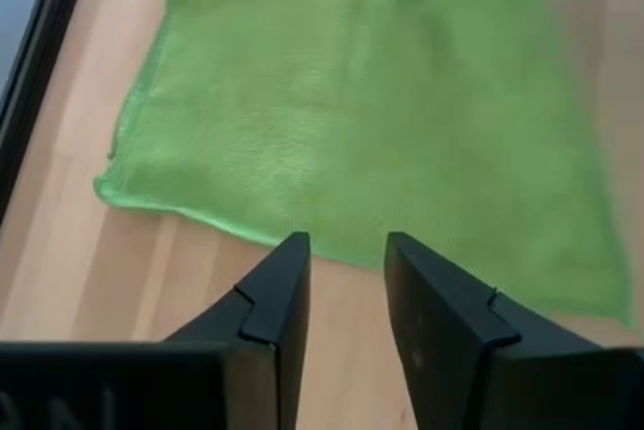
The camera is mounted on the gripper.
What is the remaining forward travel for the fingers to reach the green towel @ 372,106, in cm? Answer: 16.8
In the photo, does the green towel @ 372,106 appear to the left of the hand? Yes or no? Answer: no
